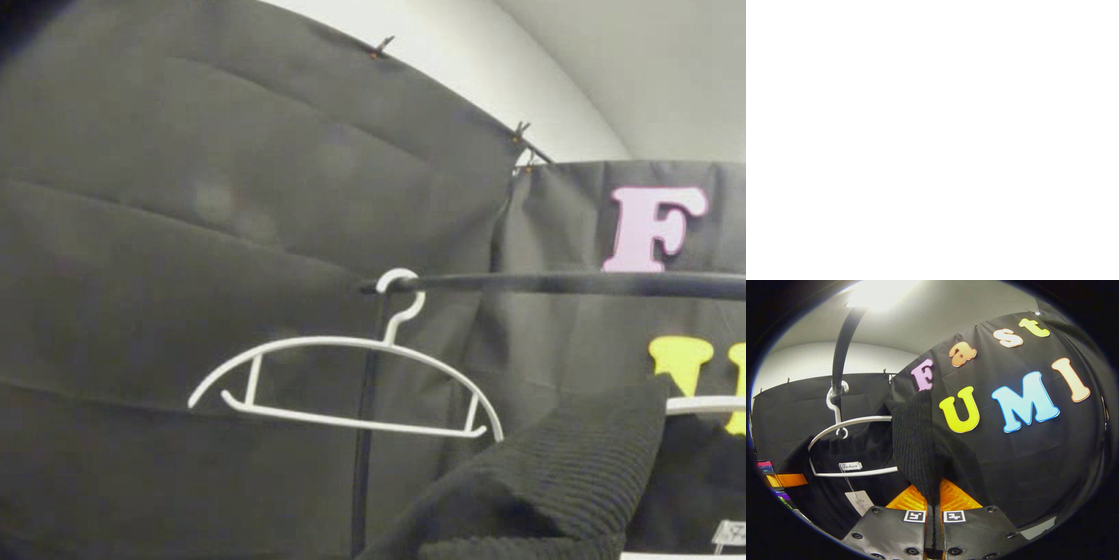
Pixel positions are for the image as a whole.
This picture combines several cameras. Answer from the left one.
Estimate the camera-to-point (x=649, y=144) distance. about 2.70 m
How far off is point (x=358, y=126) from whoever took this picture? about 1.18 m
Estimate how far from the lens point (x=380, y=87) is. about 1.25 m
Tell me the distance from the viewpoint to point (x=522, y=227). about 1.41 m
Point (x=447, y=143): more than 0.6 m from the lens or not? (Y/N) Y
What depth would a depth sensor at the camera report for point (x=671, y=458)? about 0.16 m
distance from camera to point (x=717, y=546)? about 0.13 m
